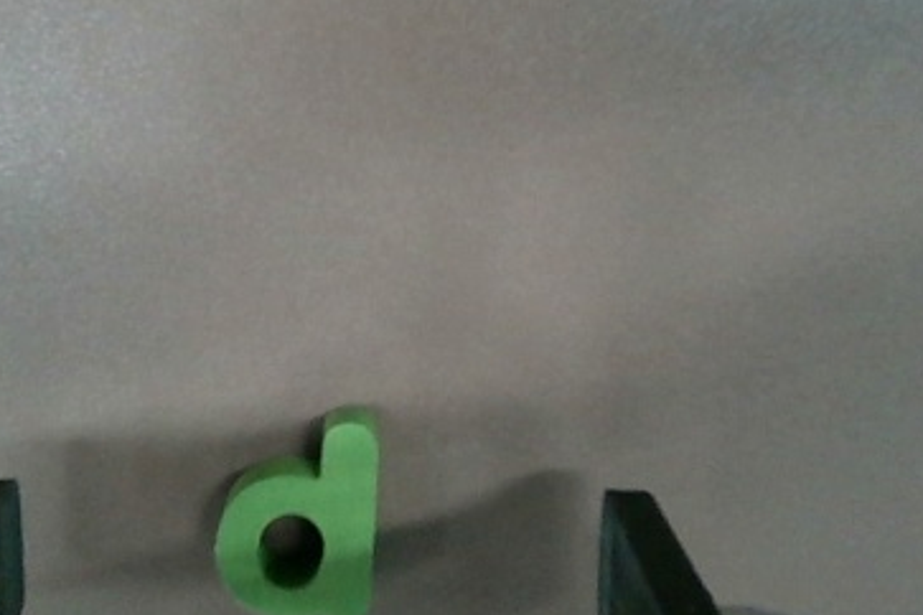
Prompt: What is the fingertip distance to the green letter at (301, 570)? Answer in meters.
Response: My estimate: 0.009 meters.

